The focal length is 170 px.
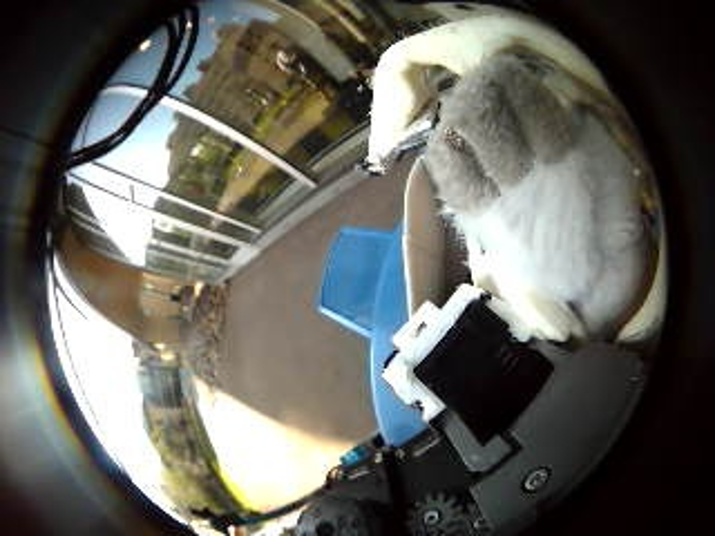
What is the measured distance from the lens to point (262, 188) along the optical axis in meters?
1.559

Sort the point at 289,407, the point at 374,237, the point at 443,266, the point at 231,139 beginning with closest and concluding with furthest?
the point at 443,266 → the point at 374,237 → the point at 231,139 → the point at 289,407

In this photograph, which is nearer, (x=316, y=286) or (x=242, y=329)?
(x=316, y=286)

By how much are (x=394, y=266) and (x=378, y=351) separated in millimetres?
175

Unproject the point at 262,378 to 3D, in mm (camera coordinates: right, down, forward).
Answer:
(-1214, 1514, 1774)

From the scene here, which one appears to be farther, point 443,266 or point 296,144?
point 296,144

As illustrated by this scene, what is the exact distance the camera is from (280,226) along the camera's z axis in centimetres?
196.6

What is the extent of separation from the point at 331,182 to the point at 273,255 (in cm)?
133.1

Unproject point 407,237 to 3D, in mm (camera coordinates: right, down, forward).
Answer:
(53, -26, 168)

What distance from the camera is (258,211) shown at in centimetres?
183.6

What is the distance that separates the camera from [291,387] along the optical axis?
4.782 feet

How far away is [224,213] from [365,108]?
1889 mm

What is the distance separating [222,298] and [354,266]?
396.0 centimetres

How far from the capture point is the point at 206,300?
12.961 ft

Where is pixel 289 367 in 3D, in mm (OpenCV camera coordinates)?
(-690, 1091, 1535)

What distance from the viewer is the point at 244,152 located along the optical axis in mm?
1125

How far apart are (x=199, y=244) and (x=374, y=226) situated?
2.842m

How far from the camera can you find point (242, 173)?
4.305 ft

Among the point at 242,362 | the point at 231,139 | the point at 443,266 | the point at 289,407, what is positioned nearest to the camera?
the point at 443,266

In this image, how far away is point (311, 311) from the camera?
1.528 m

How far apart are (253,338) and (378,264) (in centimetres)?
231.7

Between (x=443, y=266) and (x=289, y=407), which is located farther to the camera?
(x=289, y=407)

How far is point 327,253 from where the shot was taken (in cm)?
158.7
